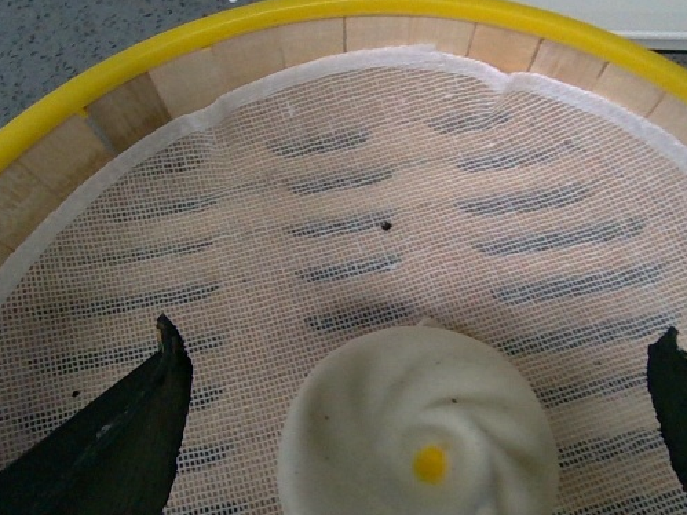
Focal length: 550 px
Estimate the distance between the camera and the small cream-white pleated steamed bun at pixel (419, 449). (Unit: m)
0.096
Does the camera see point (68, 512) from a shorter distance than point (349, 307)? Return a boolean.
True
Point (143, 331) vs point (404, 461): how much deeper into the scene is the first? (Unit: m)
0.044
Report the depth value at point (178, 277). (Unit: m)
0.145
Guess how far point (667, 200) is from the lens. (Unit: m)
0.142
Tell me how far into the scene point (167, 236) sits, measured from the camera. (Unit: m)
0.148
Using depth, how far is point (178, 277) from the small cream-white pleated steamed bun at pixel (419, 449)? (Unit: m)
0.080
